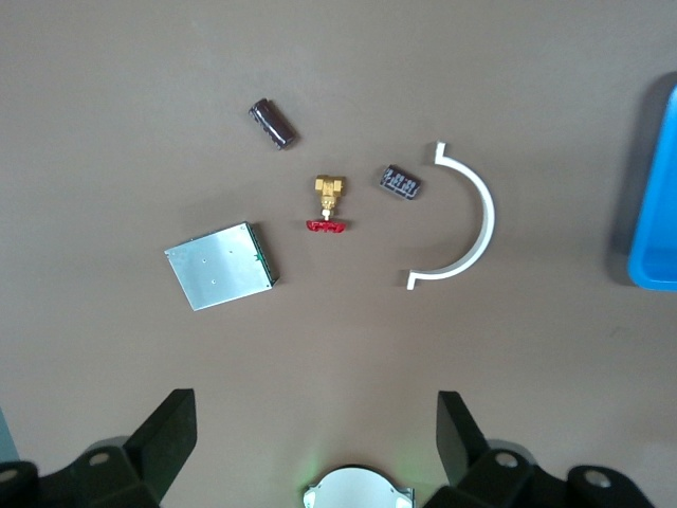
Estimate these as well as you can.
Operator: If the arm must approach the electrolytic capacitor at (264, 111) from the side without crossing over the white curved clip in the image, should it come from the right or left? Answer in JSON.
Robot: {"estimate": "left"}
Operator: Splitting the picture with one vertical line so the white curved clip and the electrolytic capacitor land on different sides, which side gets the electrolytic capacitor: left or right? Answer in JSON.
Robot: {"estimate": "left"}
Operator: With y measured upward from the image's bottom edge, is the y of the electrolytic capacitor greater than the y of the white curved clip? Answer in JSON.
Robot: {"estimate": "yes"}
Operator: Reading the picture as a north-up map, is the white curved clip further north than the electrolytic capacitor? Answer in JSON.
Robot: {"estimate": "no"}
